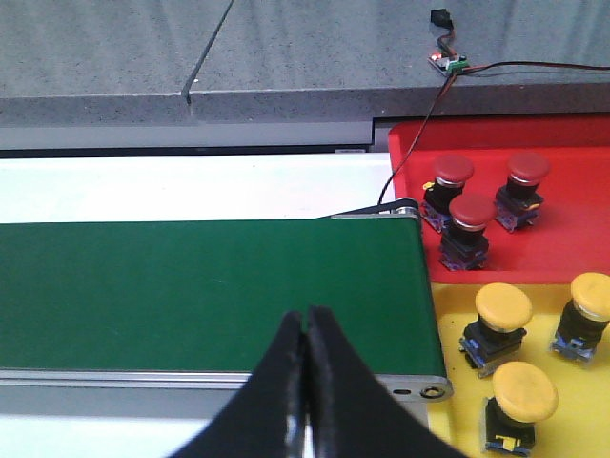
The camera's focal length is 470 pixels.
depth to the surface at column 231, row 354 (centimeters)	32.9
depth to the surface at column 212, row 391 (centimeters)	36.0
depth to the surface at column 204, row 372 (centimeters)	32.2
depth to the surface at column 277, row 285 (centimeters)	36.8
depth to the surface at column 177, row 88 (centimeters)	55.7
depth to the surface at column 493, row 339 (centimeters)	34.3
